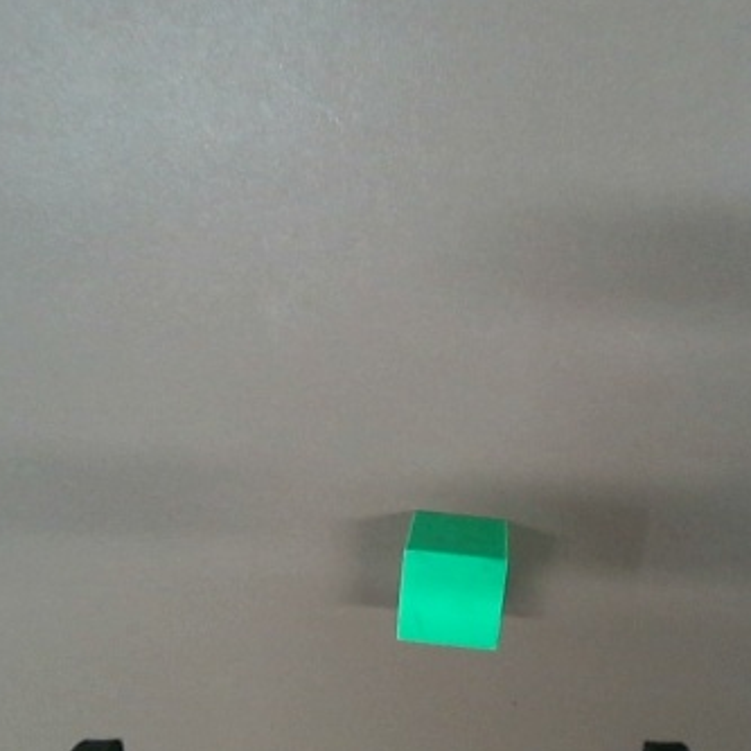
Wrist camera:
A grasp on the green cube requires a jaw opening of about 32 mm.
